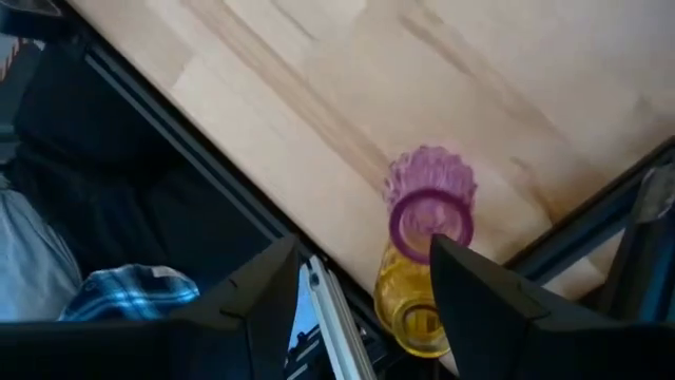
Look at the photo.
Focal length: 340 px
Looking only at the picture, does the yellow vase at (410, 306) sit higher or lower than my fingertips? lower
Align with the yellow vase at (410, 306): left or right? right
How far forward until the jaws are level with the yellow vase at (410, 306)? around 5.7 cm
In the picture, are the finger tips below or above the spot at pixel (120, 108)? below
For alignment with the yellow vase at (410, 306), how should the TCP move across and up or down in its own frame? right: 3.0 cm, then down: 7.0 cm
